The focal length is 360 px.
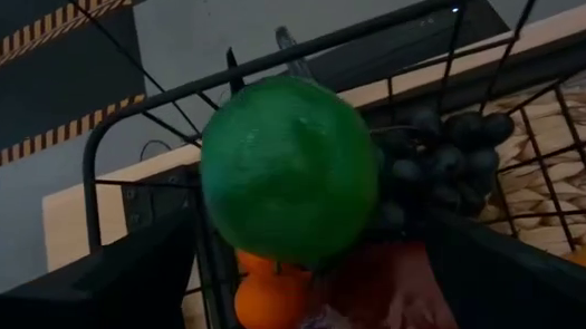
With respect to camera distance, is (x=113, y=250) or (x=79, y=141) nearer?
(x=113, y=250)

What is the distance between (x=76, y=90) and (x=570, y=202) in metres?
1.65

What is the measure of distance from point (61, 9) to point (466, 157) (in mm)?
1875

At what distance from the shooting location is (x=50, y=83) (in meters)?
1.50

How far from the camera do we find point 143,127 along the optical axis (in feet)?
4.32

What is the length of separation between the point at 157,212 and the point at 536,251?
25.0cm

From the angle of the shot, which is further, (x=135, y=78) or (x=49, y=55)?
(x=49, y=55)

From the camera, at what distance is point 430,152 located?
0.615 feet

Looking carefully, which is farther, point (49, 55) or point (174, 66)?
point (49, 55)

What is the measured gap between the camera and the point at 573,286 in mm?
63

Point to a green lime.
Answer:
(288, 172)

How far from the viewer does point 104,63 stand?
142.9 centimetres

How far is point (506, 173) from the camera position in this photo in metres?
0.22

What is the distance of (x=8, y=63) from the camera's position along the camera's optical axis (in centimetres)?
159.2

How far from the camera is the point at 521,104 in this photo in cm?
21.8

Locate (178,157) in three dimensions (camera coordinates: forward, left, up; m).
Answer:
(0.290, 0.093, 0.005)

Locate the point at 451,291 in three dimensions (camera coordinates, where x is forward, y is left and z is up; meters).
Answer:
(0.094, -0.041, -0.033)

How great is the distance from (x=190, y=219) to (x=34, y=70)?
186.3cm
